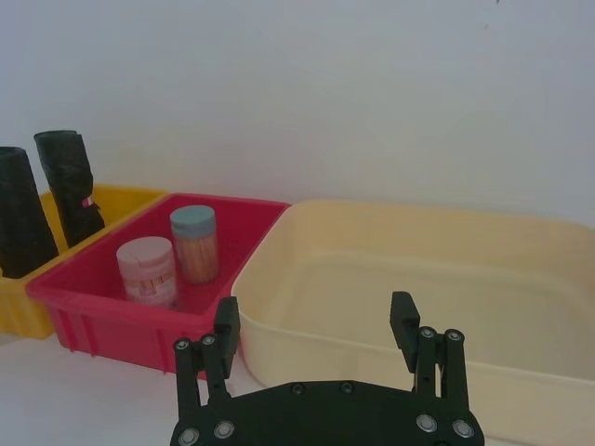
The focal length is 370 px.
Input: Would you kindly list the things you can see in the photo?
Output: I can see a yellow bin with two black rolls, a red bin with two lidded containers, a large cream tub and a black gripper.
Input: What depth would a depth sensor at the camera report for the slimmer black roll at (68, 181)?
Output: 43.3 centimetres.
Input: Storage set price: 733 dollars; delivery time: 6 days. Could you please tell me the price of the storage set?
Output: The storage set costs 733 dollars.
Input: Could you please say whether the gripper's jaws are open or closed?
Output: They are open.
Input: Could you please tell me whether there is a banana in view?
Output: No, there is no banana in view.
